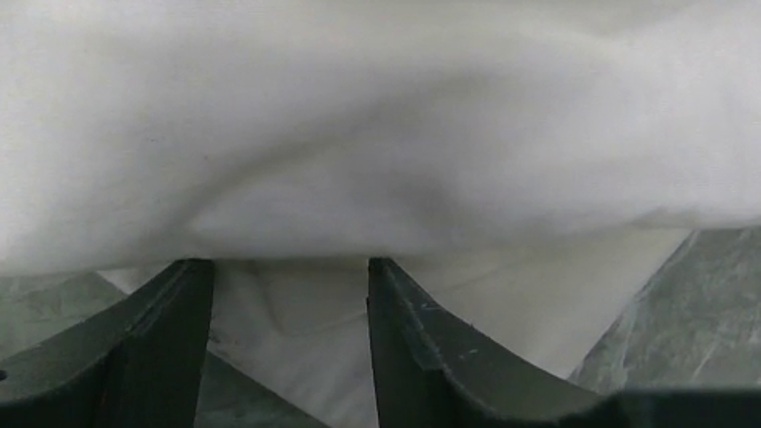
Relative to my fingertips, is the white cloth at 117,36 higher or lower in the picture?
Higher.

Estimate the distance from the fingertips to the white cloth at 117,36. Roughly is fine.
6 centimeters.

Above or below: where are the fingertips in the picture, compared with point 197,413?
Above.

